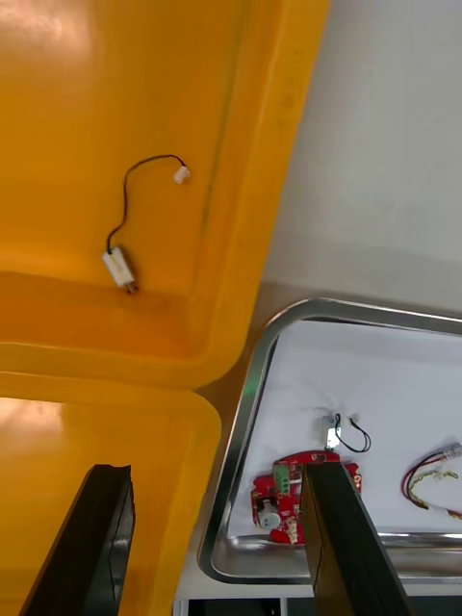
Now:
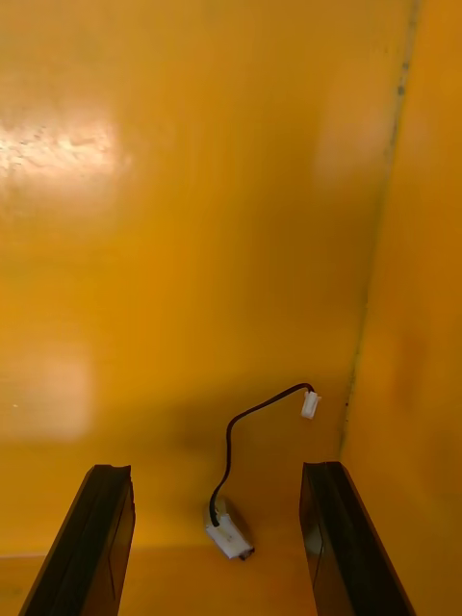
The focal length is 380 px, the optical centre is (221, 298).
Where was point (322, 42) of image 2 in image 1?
out of view
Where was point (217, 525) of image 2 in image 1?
[110, 253]
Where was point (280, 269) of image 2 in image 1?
[169, 69]
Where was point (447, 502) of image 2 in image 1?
[231, 193]
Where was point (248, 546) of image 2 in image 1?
[132, 278]
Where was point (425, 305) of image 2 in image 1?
[245, 87]
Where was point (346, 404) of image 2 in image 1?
[210, 186]
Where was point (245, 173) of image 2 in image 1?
out of view
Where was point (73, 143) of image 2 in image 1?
out of view
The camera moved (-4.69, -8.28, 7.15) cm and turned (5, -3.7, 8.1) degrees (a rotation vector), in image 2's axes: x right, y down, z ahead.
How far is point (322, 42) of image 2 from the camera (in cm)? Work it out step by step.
Match in image 1: out of view, so can't triangulate
Estimated depth ≈ 10.5 cm
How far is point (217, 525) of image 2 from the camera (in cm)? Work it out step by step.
Match in image 1: (110, 253)
Lens distortion: small
With the camera's turn undone = (110, 253) rotated by (-5, 3.7, -8.1) degrees = (134, 301)
Shift in y = 301 − 525 = -224 px
Pixels from centre = 301 − 298 = 3 px
Depth = (focal length × move down − pixels from centre × move ahead) / shift = (380 × (-8.28) − 3 × 7.15) / (-224) = (-3146.4 − 21.45) / (-224) = -3167.85 / (-224) = 14.1 cm
